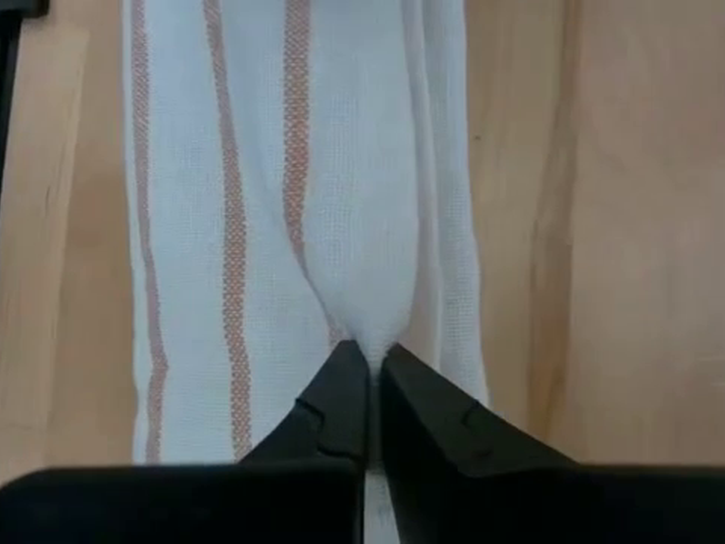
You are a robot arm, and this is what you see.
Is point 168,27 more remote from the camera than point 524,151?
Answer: yes
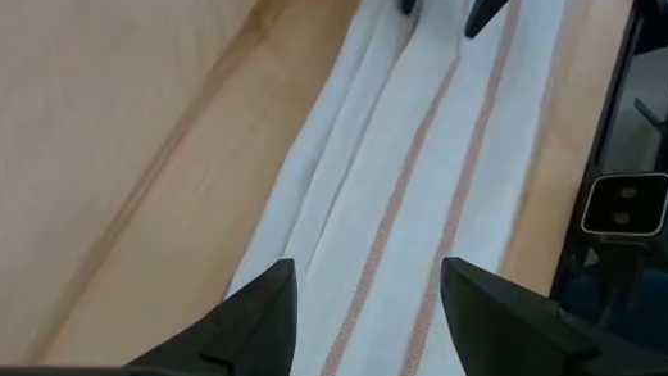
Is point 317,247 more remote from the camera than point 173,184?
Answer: yes
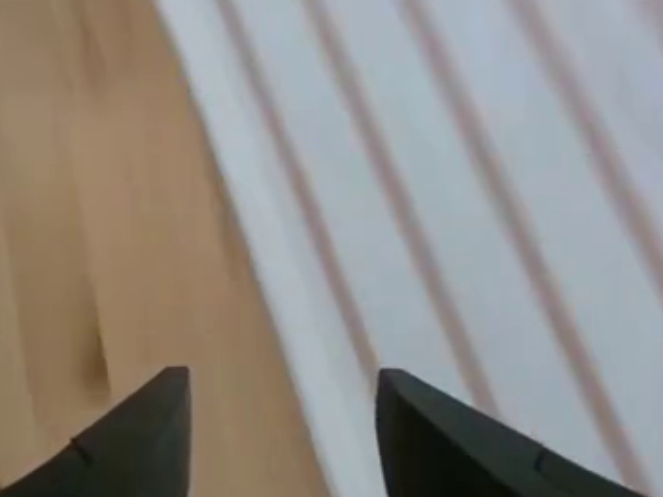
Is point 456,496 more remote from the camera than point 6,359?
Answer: no
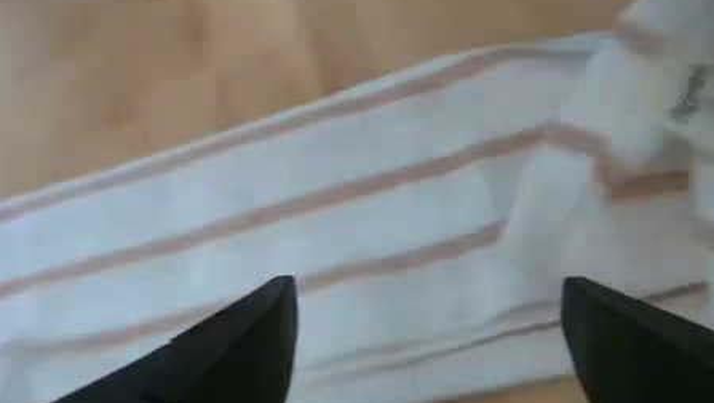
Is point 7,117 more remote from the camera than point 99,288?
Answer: yes
